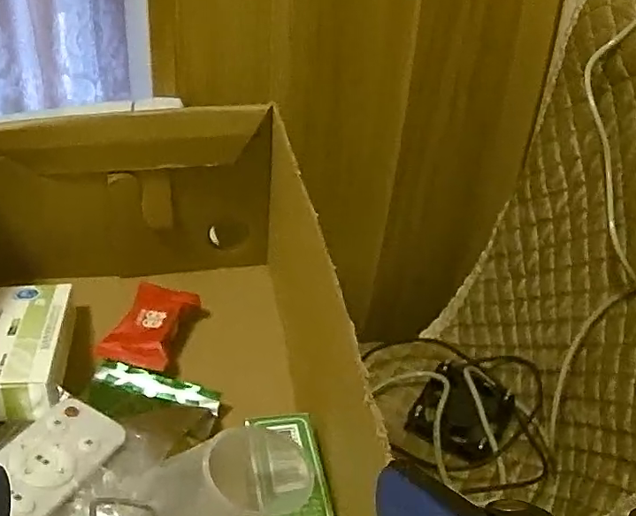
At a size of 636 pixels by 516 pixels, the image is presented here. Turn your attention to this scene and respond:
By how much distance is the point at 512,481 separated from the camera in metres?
0.716

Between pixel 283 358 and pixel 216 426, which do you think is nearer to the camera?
pixel 216 426

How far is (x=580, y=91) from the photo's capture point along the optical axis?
2.168 feet

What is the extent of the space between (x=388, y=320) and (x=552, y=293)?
34.8 cm

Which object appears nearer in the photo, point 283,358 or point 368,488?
point 368,488

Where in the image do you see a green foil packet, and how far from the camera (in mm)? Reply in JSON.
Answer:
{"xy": [157, 391], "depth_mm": 360}

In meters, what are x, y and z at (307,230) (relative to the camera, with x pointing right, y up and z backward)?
(-0.005, 0.013, -0.322)

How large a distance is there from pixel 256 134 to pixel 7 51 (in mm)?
1233

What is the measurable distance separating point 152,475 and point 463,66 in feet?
2.182

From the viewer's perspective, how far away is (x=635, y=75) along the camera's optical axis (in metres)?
0.595

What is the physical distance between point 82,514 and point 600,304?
55.6 centimetres

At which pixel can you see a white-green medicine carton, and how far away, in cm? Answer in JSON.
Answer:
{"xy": [0, 352], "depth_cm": 32.8}

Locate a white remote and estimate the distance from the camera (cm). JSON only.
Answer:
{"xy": [45, 466], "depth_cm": 25.8}

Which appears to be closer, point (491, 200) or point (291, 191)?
point (291, 191)

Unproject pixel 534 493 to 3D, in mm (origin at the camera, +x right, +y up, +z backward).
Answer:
(260, -262, -706)

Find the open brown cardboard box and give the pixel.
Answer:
(303, 264)

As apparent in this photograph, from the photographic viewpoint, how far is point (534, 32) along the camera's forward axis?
773 mm

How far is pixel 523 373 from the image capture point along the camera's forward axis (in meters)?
0.773

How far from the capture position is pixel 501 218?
81.1 cm

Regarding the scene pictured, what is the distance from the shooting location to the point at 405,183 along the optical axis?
0.868 m

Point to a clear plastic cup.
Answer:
(251, 476)

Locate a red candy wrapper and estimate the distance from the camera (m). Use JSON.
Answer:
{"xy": [149, 324], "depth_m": 0.399}

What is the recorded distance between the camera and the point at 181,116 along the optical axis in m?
0.389
